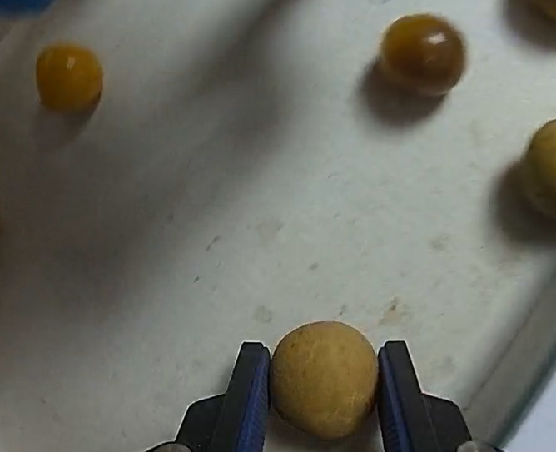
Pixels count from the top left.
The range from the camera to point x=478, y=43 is thirteen centimetres.
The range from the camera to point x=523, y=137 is twelve centimetres.
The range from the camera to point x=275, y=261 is thirteen centimetres.
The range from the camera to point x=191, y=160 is fourteen centimetres.
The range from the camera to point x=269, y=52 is fourteen centimetres.
